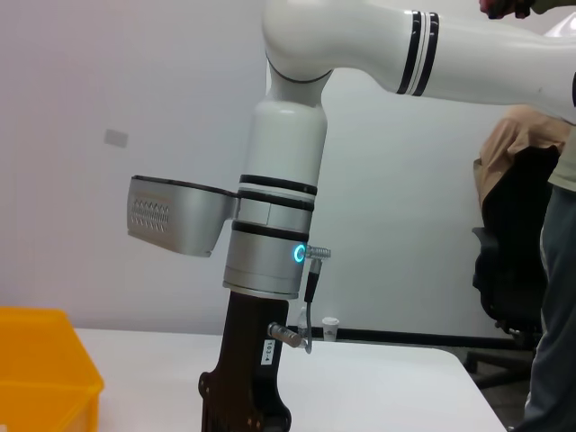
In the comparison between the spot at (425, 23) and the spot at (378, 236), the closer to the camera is the spot at (425, 23).
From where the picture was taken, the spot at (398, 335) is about 9.4 feet away.
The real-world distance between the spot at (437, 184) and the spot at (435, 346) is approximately 2.9 feet.
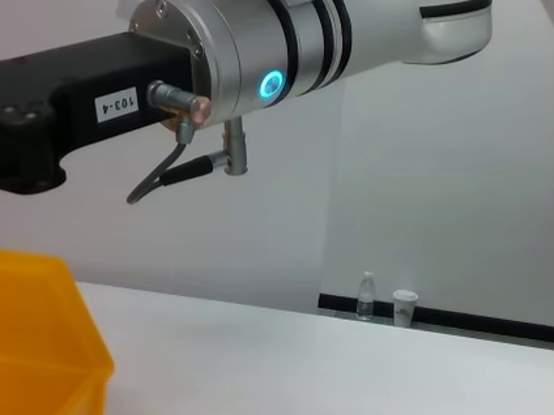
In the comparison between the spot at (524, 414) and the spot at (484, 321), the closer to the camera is the spot at (524, 414).
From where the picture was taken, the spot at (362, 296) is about 9.3 feet away.
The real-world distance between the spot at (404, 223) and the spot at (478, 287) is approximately 1.1 feet.
